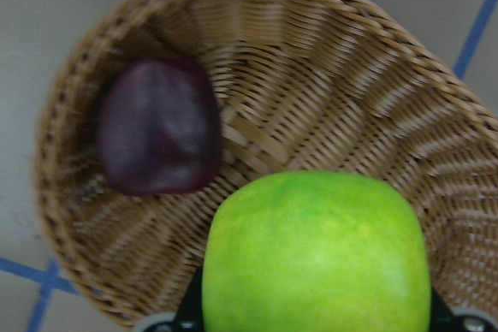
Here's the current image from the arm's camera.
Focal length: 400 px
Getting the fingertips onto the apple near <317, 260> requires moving 0 centimeters to the right, 2 centimeters up and 3 centimeters back.
